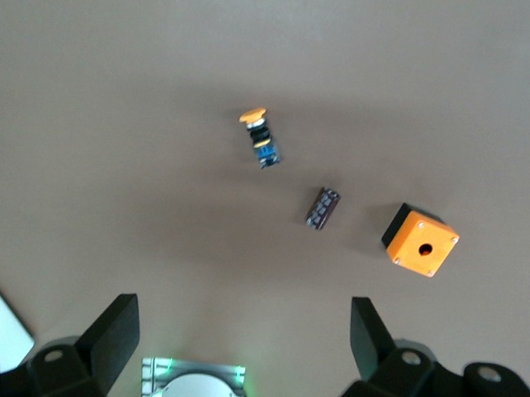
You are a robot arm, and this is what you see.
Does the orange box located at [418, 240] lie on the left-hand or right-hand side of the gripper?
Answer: Right
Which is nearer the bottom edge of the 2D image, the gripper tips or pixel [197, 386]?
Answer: Pixel [197, 386]
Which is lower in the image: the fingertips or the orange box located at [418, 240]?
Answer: The fingertips
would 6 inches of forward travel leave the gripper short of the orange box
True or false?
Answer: True
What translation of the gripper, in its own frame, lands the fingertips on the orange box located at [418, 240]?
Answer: Right 9.0 inches, then down 3.1 inches, then forward 14.0 inches
